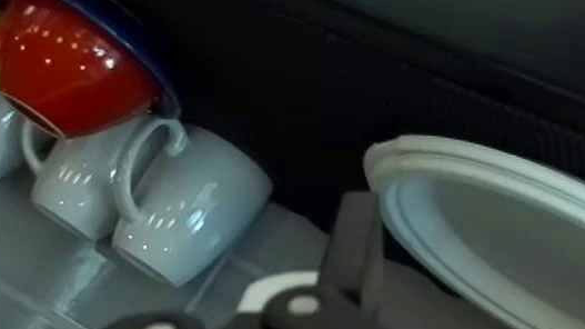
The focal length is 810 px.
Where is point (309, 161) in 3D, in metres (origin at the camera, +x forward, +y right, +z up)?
(0.514, 0.011, 0.002)

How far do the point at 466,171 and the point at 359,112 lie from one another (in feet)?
0.30

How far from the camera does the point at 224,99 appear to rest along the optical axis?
509 millimetres

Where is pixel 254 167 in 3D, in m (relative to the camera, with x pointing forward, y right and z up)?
(0.615, -0.026, -0.002)

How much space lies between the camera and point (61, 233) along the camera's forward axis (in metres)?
0.69

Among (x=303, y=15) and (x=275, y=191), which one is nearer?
(x=303, y=15)

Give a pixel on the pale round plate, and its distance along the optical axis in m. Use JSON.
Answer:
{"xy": [580, 258], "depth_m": 0.379}

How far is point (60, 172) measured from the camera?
24.15 inches

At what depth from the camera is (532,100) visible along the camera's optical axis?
29.6cm

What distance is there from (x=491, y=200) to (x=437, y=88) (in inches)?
3.17

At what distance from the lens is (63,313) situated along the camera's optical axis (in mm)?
659

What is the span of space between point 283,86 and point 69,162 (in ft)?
0.76

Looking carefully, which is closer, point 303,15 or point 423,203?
point 303,15

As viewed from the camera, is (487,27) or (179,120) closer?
(487,27)

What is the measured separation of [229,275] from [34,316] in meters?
0.14

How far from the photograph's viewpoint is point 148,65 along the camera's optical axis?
0.47 meters

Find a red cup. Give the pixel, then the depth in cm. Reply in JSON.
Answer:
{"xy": [68, 63], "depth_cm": 47.3}

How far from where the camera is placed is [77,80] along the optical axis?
0.48 meters

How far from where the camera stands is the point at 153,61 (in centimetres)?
47.0
